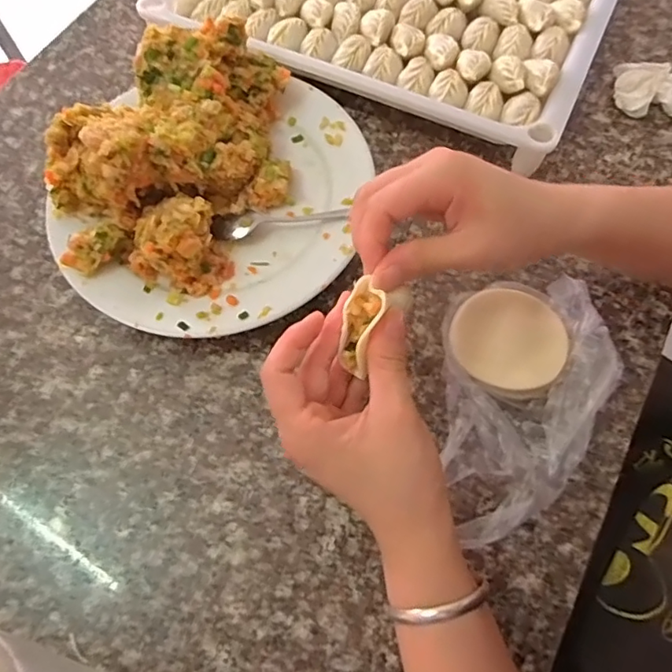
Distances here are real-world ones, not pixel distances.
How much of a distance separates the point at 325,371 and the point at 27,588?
0.229 m

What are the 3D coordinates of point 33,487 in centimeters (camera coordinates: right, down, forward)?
(-19.8, 9.8, 36.0)

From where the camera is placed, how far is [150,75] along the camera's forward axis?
1.293 feet

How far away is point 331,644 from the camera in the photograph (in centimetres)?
33.0

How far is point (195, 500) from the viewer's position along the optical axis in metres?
0.359

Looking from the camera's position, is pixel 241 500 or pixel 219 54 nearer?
pixel 241 500

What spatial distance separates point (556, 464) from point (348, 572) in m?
0.139

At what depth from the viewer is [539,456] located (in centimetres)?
36.5

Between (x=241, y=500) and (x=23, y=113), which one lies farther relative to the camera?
(x=23, y=113)

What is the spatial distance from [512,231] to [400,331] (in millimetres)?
76

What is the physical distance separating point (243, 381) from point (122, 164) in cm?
16.8

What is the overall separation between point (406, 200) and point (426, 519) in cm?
15.5

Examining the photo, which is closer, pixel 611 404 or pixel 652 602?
pixel 652 602

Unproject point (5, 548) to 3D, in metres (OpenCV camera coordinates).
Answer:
(-0.207, 0.133, 0.347)

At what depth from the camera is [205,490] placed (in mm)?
361

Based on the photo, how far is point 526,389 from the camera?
0.363 m

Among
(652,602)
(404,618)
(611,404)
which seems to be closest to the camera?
(404,618)

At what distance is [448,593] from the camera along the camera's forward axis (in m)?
0.275

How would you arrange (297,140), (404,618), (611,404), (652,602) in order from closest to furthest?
(404,618), (652,602), (611,404), (297,140)

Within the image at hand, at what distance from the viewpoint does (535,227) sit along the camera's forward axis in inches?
11.19

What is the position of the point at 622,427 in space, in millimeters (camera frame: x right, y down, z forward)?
(188, 59, 376)

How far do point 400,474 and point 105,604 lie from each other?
205mm

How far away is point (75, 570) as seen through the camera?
34.4 cm
